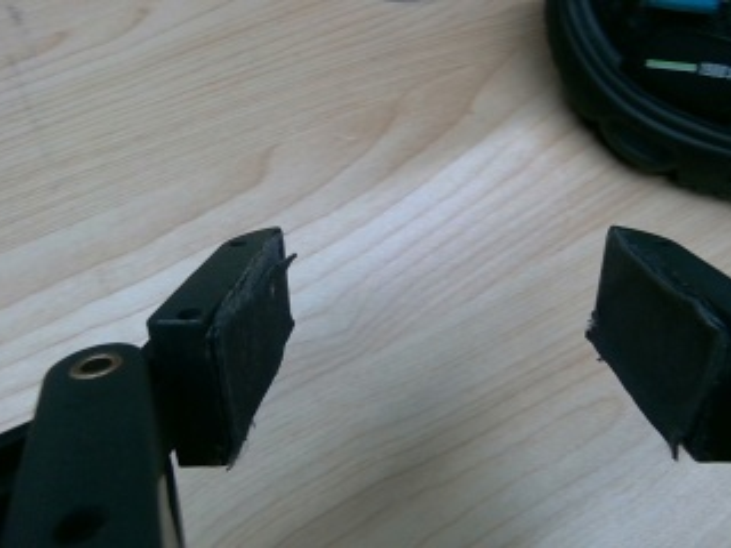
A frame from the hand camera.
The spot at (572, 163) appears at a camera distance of 17.5cm.
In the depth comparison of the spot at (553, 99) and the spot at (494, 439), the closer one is the spot at (494, 439).
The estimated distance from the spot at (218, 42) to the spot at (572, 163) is 14.9cm.
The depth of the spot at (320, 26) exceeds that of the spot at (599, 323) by 11.2cm.
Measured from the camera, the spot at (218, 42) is 20.8cm away.
